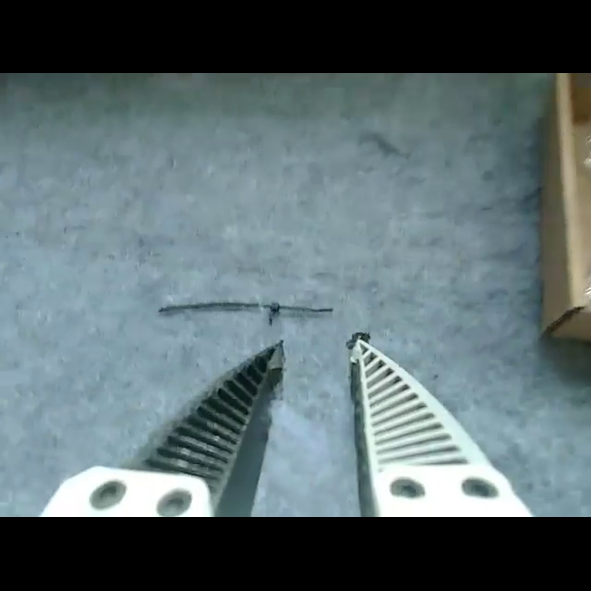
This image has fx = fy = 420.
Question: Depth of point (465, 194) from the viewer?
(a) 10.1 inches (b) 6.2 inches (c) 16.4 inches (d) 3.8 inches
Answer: a

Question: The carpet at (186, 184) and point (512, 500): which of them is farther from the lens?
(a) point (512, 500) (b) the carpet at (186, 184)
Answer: b

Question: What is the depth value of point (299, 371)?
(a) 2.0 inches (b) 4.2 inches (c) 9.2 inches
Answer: c

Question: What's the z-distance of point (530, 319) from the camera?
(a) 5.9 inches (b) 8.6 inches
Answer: b

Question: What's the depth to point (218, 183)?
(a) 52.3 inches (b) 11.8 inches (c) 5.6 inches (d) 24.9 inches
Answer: b

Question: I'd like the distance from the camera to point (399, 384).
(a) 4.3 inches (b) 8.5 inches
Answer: a

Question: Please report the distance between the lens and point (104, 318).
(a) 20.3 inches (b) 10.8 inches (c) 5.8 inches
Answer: b

